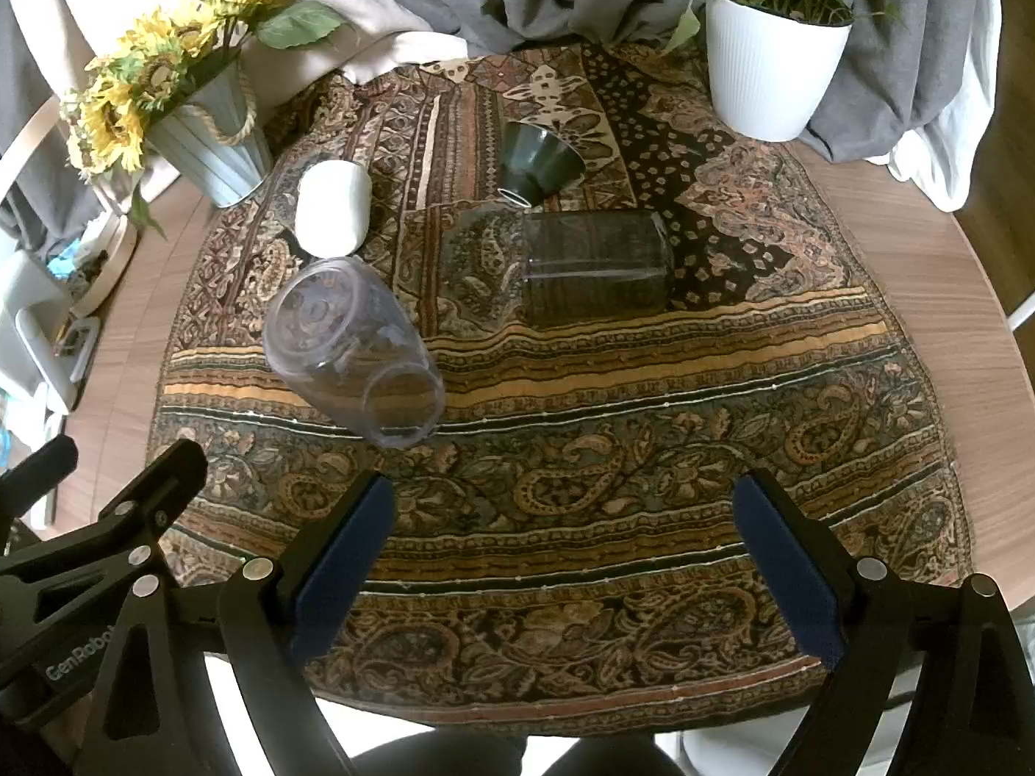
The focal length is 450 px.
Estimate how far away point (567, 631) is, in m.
0.22
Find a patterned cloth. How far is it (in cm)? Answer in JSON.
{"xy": [566, 577], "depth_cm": 23.1}
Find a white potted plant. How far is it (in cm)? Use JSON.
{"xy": [770, 87], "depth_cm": 33.9}
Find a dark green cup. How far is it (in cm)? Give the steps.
Pixel: (538, 163)
Edge pixels: (500, 163), (585, 167)
Size in pixels = √((585 − 500)² + (167 − 163)²) = 85 px
Real size ≈ 6.8 cm
Depth = focal length × real size ÷ size in pixels = 450 × 6.8 ÷ 85 = 36.0 cm
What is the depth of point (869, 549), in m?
0.22
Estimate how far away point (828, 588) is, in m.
0.06
